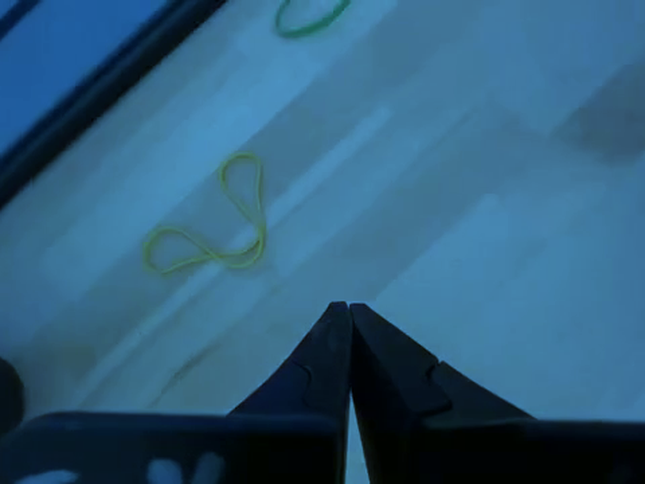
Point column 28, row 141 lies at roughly 12.2 inches from the camera.
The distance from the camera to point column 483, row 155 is 11.4 inches.
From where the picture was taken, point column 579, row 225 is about 10.8 inches away.
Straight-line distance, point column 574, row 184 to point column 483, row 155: 2.3 inches.
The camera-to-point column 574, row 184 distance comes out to 11.0 inches.
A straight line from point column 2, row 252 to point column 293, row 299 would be 8.9 inches long.
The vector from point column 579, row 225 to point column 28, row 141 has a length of 15.1 inches.
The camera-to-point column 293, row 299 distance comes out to 11.1 inches.
